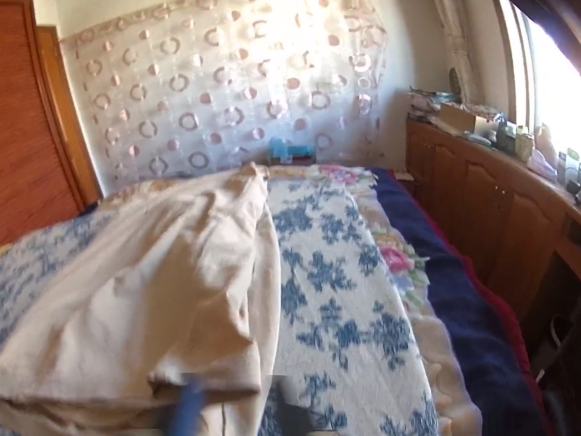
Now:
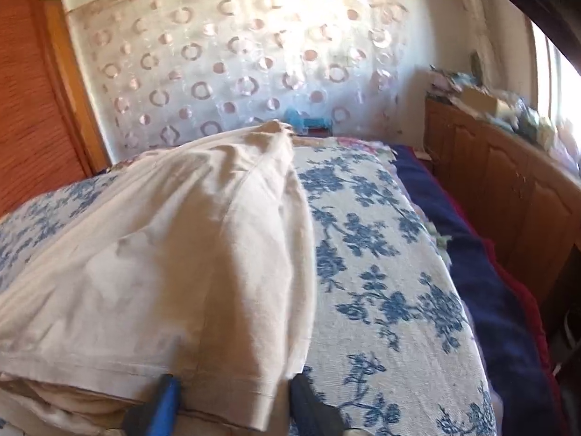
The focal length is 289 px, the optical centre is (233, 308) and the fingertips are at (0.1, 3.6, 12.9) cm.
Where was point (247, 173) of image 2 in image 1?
[225, 220]
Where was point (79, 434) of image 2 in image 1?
out of view
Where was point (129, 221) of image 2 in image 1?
[123, 262]
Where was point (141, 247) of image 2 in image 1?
[135, 285]
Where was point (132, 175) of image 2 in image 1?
[125, 218]
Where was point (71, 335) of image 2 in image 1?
[81, 363]
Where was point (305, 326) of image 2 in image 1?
[270, 353]
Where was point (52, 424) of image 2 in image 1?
[66, 435]
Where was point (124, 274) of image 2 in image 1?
[123, 312]
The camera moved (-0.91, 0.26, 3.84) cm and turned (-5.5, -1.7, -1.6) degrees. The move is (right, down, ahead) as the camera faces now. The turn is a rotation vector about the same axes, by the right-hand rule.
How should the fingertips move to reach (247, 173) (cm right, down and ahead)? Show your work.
Same point in image 1: (225, 220)
Lens distortion: too large to triangulate
Depth by eye ~ 20.2 cm
Right of the camera ~ 1.1 cm
Down from the camera ~ -10.2 cm
Offset = (right, down, depth) - fingertips = (1.1, -10.2, 20.2) - (0.1, 3.6, 12.9) = (1.0, -13.8, 7.3) cm
Between the fingers? no
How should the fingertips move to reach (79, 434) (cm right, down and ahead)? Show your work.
Same point in image 1: out of view, so can't triangulate
Depth by eye ~ 11.6 cm
Right of the camera ~ -7.5 cm
Down from the camera ~ 6.2 cm
Offset = (right, down, depth) - fingertips = (-7.5, 6.2, 11.6) - (0.1, 3.6, 12.9) = (-7.6, 2.6, -1.3) cm
Between the fingers? no
